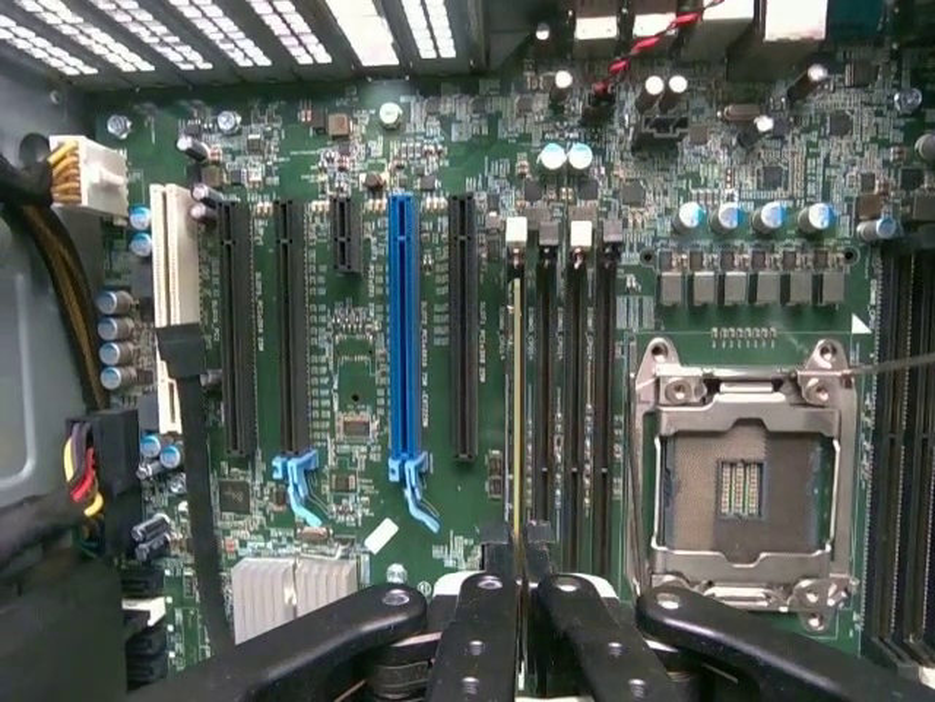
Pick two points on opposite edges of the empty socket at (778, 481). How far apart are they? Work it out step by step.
Actual size ≈ 6.6 cm
Edge pixels: (658, 480), (854, 482)
Size in pixels = √((854 − 658)² + (482 − 480)²) = 196 px
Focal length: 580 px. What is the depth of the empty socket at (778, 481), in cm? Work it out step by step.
Depth = focal length × actual size ÷ size in pixels = 580 × 6.6 ÷ 196 = 19.5 cm
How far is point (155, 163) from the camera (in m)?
0.208
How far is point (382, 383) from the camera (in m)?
0.208
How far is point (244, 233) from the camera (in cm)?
20.3
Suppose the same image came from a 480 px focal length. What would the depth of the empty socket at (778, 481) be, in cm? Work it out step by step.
Depth = focal length × actual size ÷ size in pixels = 480 × 6.6 ÷ 196 = 16.2 cm
